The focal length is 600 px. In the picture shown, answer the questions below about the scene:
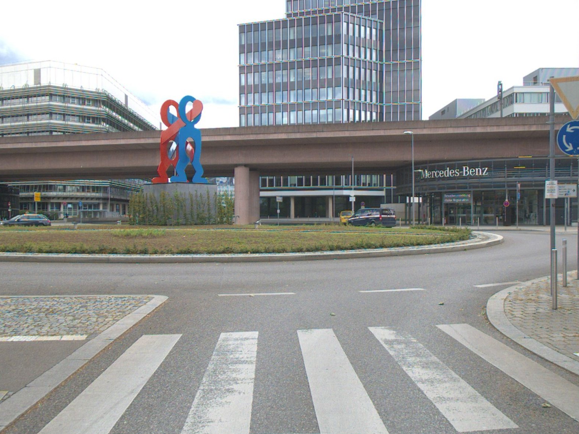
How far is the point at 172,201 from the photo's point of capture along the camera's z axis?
33.2 meters

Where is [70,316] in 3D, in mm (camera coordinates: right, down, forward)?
(-3223, 1390, 8774)

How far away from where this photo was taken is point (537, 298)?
10072 millimetres

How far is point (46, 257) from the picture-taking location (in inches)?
702

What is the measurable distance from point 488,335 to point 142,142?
7519cm

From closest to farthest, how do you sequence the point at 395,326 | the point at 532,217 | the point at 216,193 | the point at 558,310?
the point at 395,326 < the point at 558,310 < the point at 216,193 < the point at 532,217

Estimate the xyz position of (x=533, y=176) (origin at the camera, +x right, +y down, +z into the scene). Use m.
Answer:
(26.93, -4.24, 66.33)

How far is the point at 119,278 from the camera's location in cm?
1423

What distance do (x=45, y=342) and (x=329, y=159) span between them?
233 ft

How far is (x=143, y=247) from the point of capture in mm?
20858

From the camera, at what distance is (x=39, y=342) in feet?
22.3

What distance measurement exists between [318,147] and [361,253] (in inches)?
2274

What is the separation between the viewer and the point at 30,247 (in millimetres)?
19478

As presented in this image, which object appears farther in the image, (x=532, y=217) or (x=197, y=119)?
(x=532, y=217)

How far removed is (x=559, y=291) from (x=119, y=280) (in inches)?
367

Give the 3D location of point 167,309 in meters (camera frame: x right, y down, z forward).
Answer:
(-2.00, 1.45, 9.77)

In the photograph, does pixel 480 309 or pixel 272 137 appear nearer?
pixel 480 309

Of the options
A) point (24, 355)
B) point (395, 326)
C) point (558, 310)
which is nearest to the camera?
point (24, 355)

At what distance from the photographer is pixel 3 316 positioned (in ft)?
28.9

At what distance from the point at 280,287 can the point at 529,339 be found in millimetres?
6548

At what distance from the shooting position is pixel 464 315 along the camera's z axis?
9244mm

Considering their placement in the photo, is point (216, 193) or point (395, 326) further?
point (216, 193)

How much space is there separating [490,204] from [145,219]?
4903cm
